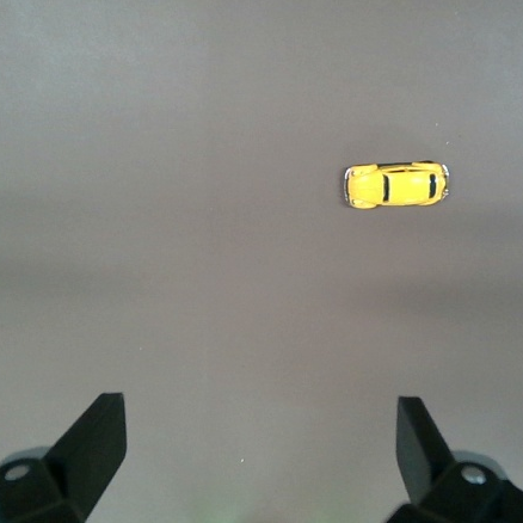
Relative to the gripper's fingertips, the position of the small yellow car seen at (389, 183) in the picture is higher.
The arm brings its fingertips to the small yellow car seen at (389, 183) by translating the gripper 113 mm right, 80 mm up and 334 mm forward.
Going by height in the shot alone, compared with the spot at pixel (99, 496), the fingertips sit higher.
